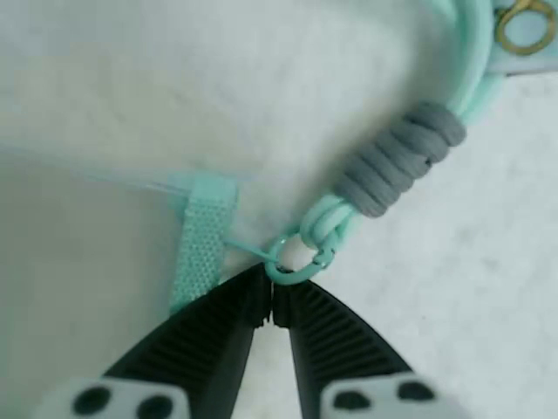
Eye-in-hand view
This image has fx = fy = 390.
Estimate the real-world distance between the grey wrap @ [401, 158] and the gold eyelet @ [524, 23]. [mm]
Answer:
~53 millimetres
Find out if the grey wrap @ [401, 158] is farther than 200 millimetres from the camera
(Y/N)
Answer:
N
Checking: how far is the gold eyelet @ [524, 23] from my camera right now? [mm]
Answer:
~118 millimetres
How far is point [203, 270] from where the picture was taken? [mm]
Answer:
~134 millimetres
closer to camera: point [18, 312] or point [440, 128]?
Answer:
Point [440, 128]
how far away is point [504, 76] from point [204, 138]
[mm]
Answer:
~100 millimetres
